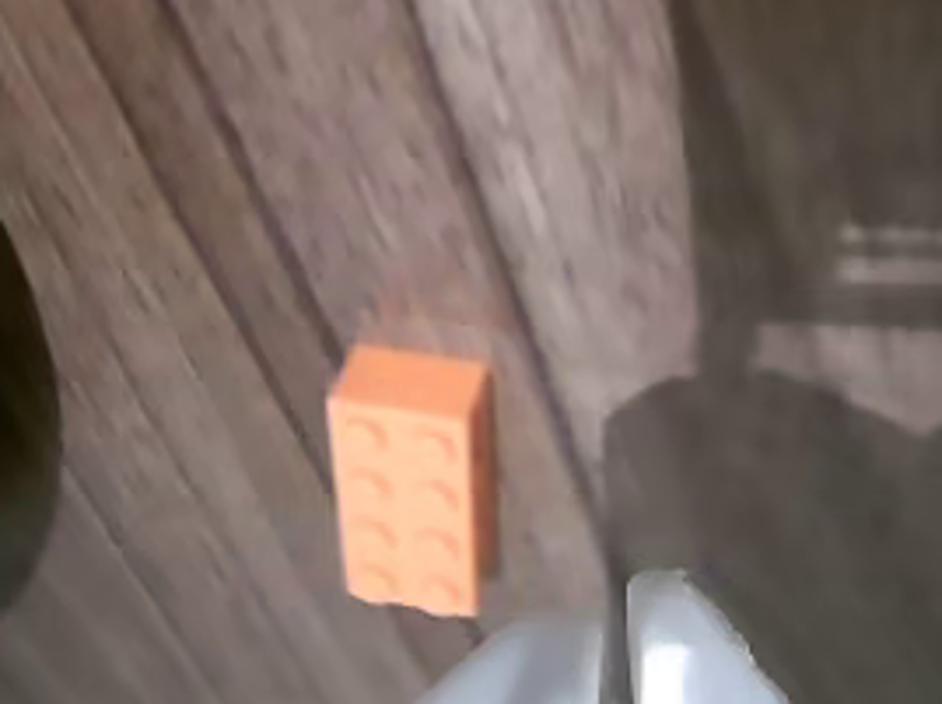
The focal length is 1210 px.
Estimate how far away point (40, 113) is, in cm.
15.7
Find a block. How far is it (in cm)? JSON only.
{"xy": [411, 471], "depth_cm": 15.4}
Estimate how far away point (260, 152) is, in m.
0.150
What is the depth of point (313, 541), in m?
0.185
